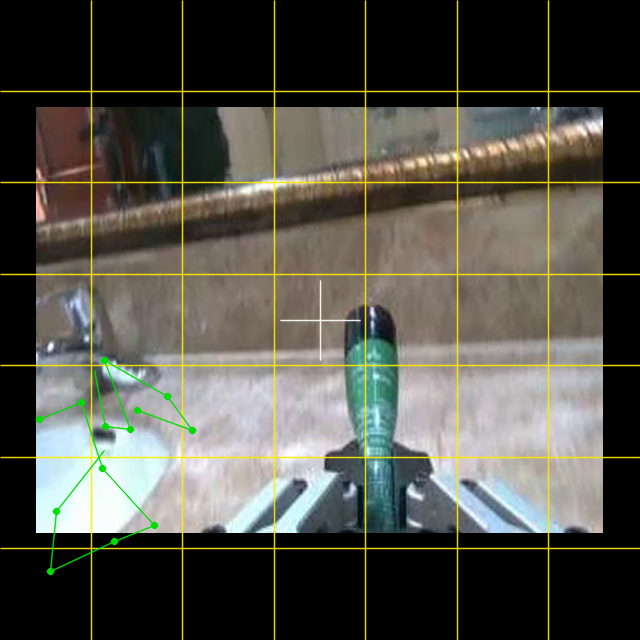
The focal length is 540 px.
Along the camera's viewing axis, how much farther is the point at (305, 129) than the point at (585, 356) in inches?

The front-to-back separation from the point at (585, 356) back to the point at (305, 129) is 84.7 in.

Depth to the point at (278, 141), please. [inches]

Judging by eye, the point at (278, 141) is 98.7 in from the camera.

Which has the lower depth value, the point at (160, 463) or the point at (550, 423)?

Looking at the point at (160, 463) and the point at (550, 423), the camera sits closer to the point at (550, 423).

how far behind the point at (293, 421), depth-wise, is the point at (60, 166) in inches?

The point at (60, 166) is farther from the camera than the point at (293, 421) by 72.2 in.

